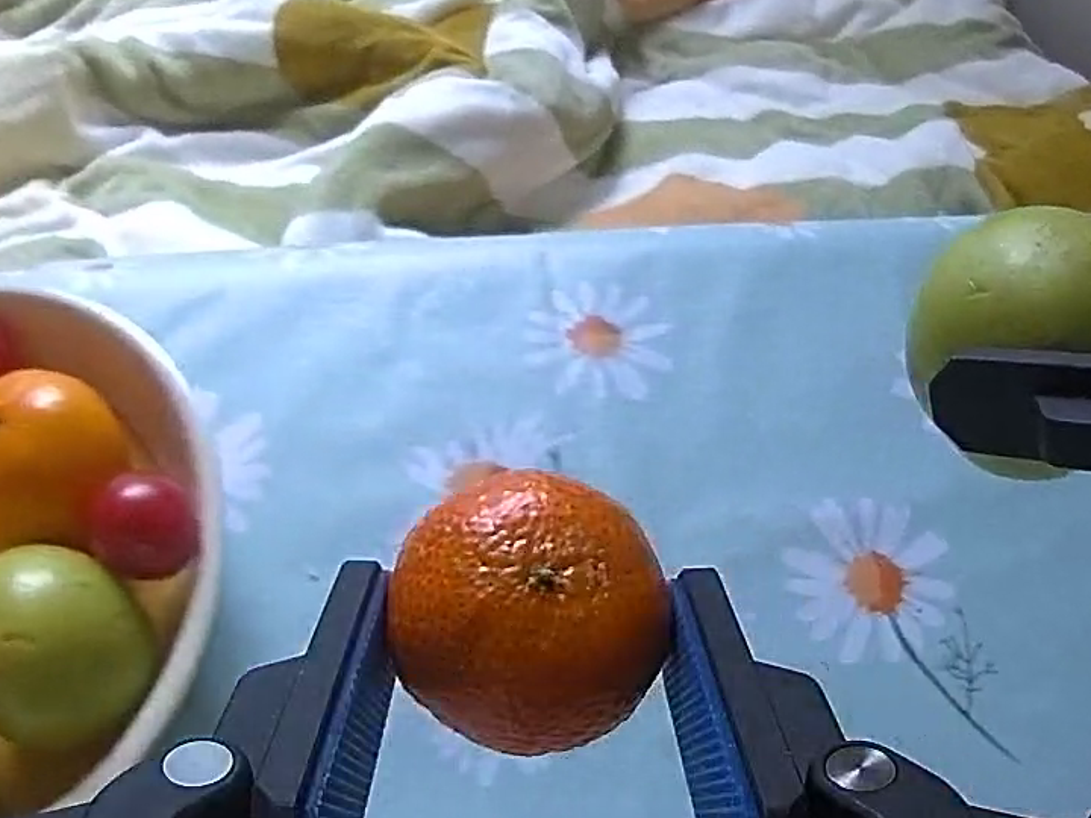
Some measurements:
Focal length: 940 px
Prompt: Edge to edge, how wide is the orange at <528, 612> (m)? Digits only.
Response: 0.035

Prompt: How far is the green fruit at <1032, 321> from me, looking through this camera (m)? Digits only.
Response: 0.148

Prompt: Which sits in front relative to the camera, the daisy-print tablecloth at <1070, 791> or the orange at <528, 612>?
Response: orange

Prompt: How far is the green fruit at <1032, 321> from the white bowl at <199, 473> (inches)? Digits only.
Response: 8.3

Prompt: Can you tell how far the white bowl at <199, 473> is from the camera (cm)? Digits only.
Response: 25.0

